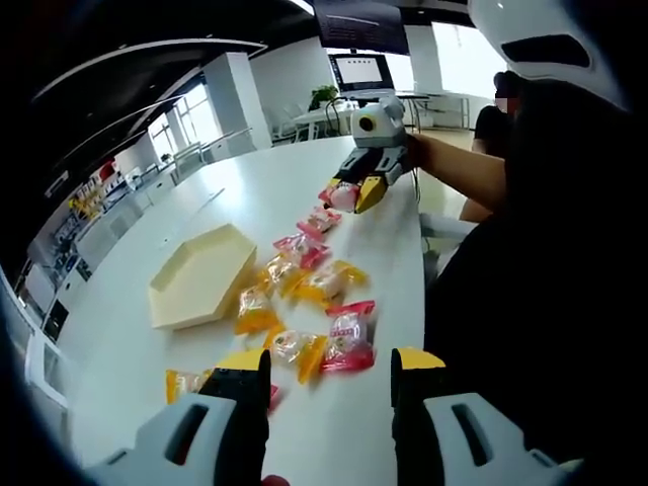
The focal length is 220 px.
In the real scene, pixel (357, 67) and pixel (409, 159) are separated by 84 centimetres, point to point.
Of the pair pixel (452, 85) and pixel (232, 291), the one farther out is pixel (452, 85).
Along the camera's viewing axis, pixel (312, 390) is 16 centimetres out.
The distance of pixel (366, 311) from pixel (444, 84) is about 435 centimetres.
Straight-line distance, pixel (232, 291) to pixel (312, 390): 15 centimetres.
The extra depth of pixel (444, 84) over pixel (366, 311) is 240 centimetres.
